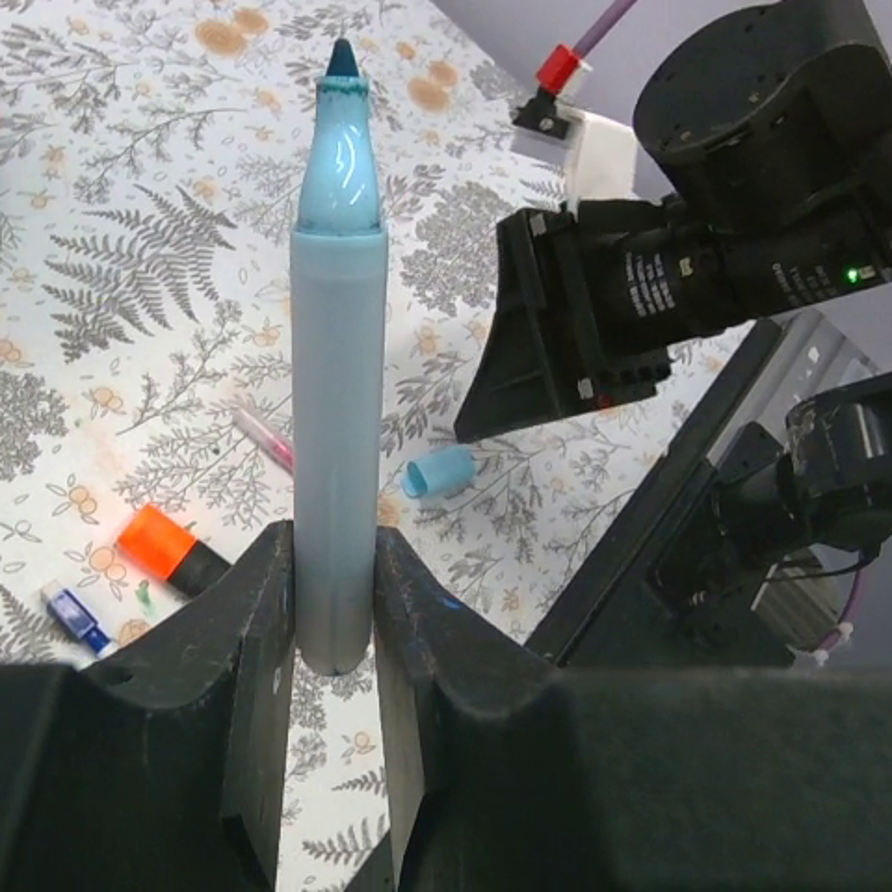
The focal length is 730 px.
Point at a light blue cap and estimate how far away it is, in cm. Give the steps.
Position in the image: (448, 469)
Opposite edges: (401, 485), (475, 461)
Span in pixels = sqrt((475 - 401)**2 + (485 - 461)**2) = 78 px
Real span ~ 4.8 cm
Depth = focal length * real span / span in pixels = 730 * 4.8 / 78 = 44.9 cm
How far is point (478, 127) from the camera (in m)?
0.635
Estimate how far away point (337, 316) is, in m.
0.105
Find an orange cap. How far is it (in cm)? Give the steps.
Position in the image: (151, 539)
Opposite edges: (129, 522), (181, 561)
Span in pixels = sqrt((181 - 129)**2 + (561 - 522)**2) = 65 px
Real span ~ 3.3 cm
Depth = focal length * real span / span in pixels = 730 * 3.3 / 65 = 37.1 cm
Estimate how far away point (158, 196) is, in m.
0.480
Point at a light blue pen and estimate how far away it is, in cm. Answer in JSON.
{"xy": [341, 240], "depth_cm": 10.0}
